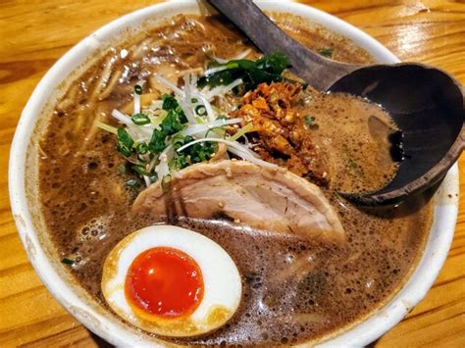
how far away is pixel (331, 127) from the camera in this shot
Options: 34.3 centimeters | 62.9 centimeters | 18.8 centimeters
34.3 centimeters
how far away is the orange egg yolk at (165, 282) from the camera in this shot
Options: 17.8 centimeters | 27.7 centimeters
27.7 centimeters
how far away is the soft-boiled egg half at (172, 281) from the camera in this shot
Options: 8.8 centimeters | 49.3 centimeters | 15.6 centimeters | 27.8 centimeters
27.8 centimeters
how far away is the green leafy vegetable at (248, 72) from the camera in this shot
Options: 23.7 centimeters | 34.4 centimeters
34.4 centimeters
